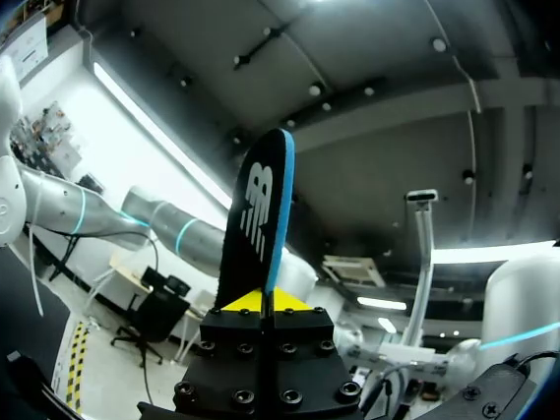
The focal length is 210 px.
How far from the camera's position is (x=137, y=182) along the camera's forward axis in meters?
2.427

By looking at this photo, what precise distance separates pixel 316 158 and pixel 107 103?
339.2 centimetres

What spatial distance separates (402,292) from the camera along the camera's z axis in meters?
3.753

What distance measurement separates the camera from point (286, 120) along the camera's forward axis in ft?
7.897

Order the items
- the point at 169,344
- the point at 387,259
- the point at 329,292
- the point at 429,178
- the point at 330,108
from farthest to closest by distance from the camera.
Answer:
the point at 329,292, the point at 387,259, the point at 169,344, the point at 429,178, the point at 330,108

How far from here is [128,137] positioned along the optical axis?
2.348m

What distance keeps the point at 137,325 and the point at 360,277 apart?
11.912 ft

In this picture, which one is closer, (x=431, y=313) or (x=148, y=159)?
(x=148, y=159)

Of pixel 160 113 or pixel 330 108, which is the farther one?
pixel 160 113

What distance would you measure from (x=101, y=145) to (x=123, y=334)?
2.555 m

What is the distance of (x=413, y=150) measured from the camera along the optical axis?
6.446 ft

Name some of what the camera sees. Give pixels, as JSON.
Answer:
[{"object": "insole", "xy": [260, 215]}]

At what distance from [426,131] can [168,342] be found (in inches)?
170.95

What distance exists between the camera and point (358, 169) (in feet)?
8.477

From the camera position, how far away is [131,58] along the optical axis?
1.924 m

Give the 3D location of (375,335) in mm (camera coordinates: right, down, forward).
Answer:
(2805, 3625, 4754)

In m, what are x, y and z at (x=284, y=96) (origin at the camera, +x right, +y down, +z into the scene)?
(0.071, -1.347, 2.216)

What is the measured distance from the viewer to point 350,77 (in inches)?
66.98
